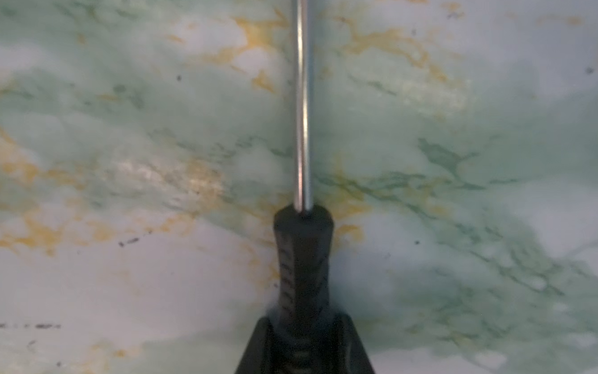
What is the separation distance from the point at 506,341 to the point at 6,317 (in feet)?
0.517

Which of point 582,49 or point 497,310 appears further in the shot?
point 497,310

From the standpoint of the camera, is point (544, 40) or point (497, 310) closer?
point (544, 40)

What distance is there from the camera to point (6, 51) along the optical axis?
64mm

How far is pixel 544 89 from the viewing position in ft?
0.244

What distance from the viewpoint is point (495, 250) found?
0.091m

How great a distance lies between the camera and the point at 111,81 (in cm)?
6.7

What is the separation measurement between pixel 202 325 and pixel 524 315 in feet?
0.330

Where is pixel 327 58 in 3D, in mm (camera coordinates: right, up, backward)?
(7, 29, -69)

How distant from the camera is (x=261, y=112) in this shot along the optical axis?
0.072 meters

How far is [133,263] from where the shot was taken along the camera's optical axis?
0.285 ft

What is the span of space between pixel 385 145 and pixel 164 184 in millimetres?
58

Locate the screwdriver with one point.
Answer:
[303,244]

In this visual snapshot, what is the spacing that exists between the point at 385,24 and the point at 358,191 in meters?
0.039

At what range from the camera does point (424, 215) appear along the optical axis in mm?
86

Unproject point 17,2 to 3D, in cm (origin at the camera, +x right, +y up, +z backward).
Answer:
(-6.2, 3.8, -6.0)

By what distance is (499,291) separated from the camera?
0.097 m
